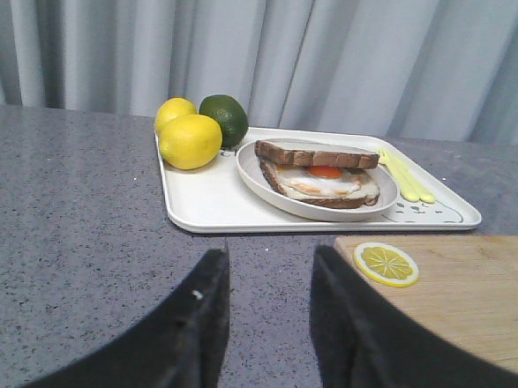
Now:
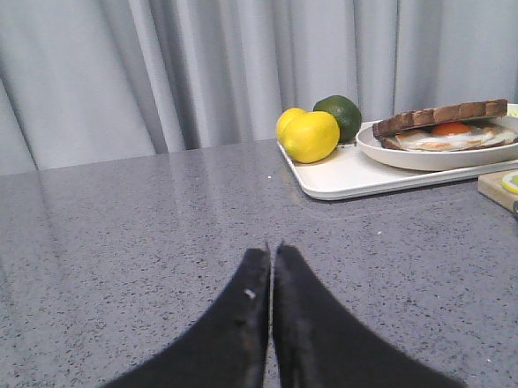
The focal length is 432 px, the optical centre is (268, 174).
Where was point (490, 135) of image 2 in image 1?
[356, 186]
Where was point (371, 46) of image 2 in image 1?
[275, 49]
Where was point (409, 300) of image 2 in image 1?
out of view
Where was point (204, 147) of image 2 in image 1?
[68, 109]
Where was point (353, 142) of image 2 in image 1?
[234, 151]
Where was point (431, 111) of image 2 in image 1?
[312, 153]
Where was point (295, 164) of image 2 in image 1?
[167, 169]
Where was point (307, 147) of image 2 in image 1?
[184, 156]
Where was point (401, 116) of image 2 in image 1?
[284, 154]
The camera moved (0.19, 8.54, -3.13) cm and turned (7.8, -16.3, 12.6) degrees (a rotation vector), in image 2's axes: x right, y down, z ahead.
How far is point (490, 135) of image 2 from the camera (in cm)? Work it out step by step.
Same point in image 1: (356, 186)
Lens distortion: small
Corrected for the turn = (356, 186) rotated by (-7.8, 16.3, -12.6) degrees = (504, 213)
Parallax in y = 213 - 135 = 78 px
Pixels from centre = 213 - 174 = 39 px
Depth = (focal length * move down - pixels from centre * move ahead) / parallax = (432 * 8.54 - 39 * (-3.13)) / 78 = (3689.28 - (-122.07)) / 78 = 3811.35 / 78 = 48.9 cm
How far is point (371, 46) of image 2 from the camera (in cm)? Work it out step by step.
Same point in image 1: (275, 49)
Lens distortion: small
Corrected for the turn = (275, 49) rotated by (-7.8, 16.3, -12.6) degrees = (377, 95)
Parallax in y = 95 - 46 = 49 px
Pixels from centre = 95 - 174 = -79 px
Depth = (focal length * move down - pixels from centre * move ahead) / parallax = (432 * 8.54 - (-79) * (-3.13)) / 49 = (3689.28 - 247.27) / 49 = 3442.01 / 49 = 70.2 cm
